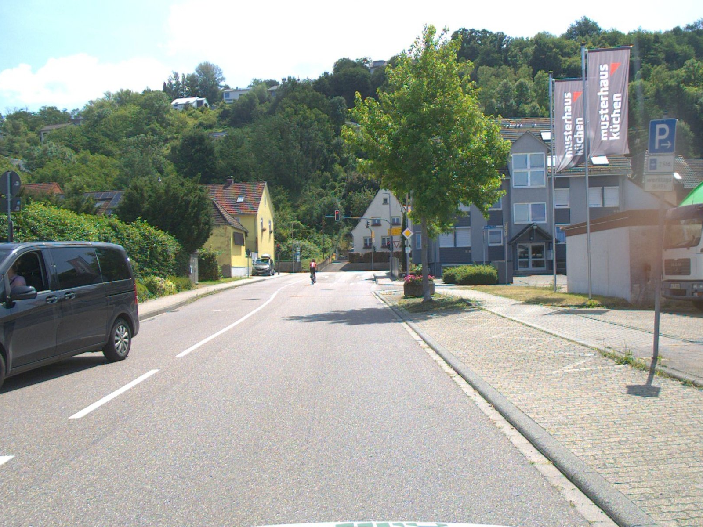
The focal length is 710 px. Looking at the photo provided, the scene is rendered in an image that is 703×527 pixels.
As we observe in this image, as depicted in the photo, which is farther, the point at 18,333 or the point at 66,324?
the point at 66,324

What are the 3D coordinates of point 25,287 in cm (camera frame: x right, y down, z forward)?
(-438, 31, 954)

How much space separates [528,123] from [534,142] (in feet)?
23.1

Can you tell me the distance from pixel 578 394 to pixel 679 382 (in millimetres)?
1234

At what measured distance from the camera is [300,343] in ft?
43.3

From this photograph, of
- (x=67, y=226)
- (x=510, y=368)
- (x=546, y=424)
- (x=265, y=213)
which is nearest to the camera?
(x=546, y=424)

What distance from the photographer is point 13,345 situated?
8.86 metres

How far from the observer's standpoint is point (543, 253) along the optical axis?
56287mm

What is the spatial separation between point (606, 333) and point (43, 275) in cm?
946

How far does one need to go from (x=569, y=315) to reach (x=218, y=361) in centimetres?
875

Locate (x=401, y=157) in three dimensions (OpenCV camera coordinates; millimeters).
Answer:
(1519, -3043, 21426)

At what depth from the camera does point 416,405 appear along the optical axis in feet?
25.2

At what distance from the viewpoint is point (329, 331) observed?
15439 millimetres

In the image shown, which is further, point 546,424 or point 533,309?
point 533,309

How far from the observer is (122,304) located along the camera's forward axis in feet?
36.8

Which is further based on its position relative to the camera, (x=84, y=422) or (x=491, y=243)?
(x=491, y=243)

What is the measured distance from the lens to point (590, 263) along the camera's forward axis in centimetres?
2302

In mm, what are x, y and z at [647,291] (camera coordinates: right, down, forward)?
(8284, 749, 19842)

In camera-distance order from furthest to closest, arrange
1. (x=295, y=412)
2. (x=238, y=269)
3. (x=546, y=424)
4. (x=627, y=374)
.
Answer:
(x=238, y=269)
(x=627, y=374)
(x=295, y=412)
(x=546, y=424)

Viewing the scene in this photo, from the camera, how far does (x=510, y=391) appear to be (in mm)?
8049

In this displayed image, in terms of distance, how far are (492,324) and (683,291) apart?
20.6 ft

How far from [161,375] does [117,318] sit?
204cm

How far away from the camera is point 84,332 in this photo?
10368mm
